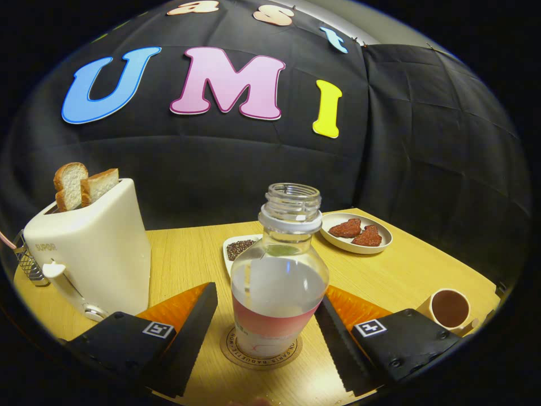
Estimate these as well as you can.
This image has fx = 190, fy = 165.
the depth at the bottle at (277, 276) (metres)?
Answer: 0.090 metres
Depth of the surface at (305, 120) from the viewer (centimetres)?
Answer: 61.2 centimetres
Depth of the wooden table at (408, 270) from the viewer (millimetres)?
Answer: 287 millimetres
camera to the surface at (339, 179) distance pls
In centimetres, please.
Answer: 82.6 centimetres
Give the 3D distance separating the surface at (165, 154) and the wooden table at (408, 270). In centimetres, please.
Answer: 65.5 centimetres
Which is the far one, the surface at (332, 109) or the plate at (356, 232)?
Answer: the surface at (332, 109)
